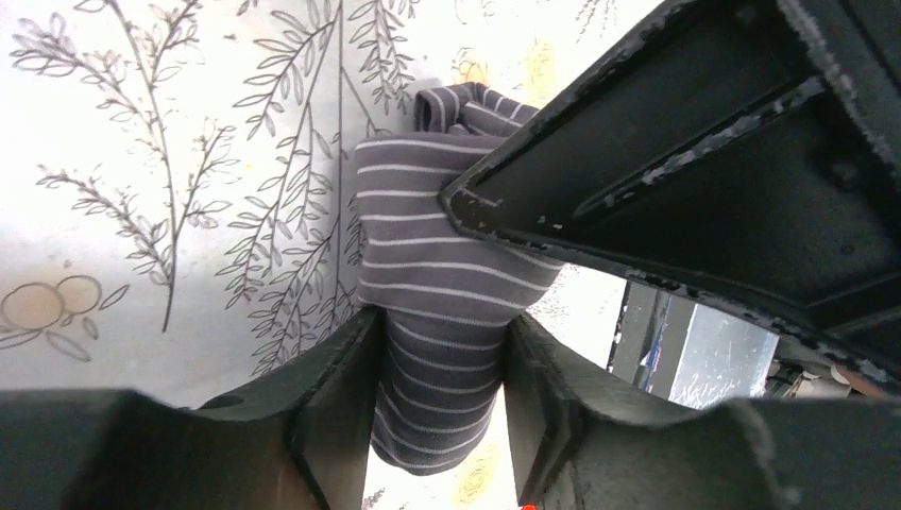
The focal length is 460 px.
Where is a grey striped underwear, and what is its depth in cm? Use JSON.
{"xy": [455, 284], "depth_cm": 12.1}
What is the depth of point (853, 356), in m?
0.079
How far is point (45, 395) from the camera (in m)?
0.034
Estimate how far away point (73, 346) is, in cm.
10.1
